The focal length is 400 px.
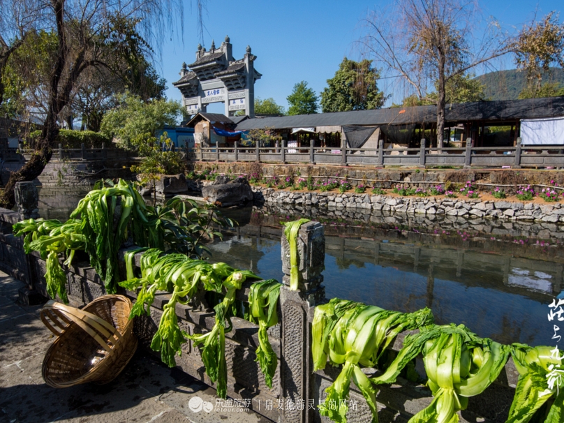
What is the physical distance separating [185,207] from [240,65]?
22.2 m

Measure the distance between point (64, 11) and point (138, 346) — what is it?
227 inches

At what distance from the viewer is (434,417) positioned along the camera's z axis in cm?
169

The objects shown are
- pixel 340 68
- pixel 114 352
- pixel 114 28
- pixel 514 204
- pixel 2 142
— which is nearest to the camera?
pixel 114 352

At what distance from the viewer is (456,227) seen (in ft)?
41.2

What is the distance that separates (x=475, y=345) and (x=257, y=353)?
123 centimetres

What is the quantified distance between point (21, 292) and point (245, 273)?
3.41 meters

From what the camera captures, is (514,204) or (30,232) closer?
(30,232)

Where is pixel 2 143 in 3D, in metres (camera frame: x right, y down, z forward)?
(-14.64, -3.56, 20.75)

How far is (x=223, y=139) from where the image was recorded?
93.1ft

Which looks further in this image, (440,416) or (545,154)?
(545,154)

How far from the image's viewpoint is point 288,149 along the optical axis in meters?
21.6

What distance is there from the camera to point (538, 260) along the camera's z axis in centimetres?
913

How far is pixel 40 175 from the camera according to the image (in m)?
23.6

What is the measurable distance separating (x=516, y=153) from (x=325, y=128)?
10425 millimetres

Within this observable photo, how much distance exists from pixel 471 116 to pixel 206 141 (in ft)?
53.4

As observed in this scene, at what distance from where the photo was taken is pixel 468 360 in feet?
5.68

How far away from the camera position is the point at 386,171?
53.6 feet

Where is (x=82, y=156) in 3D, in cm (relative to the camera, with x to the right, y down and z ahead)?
(-1195, -329, 2387)

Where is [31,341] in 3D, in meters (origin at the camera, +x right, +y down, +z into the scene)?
(-2.35, 1.22, 3.72)

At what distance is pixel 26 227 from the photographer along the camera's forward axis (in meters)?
3.93

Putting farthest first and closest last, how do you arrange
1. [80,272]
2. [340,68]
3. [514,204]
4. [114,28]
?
[340,68] > [514,204] > [114,28] > [80,272]

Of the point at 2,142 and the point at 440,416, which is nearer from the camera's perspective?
the point at 440,416
